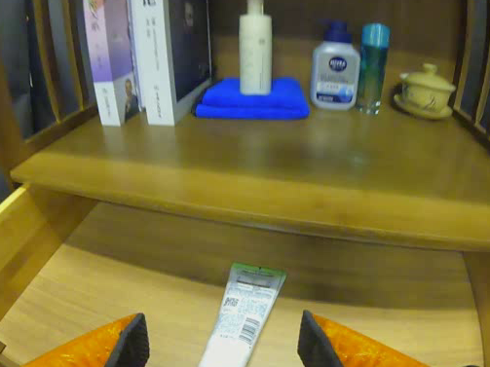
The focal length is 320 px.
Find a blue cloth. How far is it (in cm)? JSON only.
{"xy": [224, 105], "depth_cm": 35.9}
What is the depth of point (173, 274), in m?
0.314
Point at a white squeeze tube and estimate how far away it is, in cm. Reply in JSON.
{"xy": [254, 282], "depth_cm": 28.2}
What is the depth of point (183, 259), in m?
0.332
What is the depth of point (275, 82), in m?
0.442
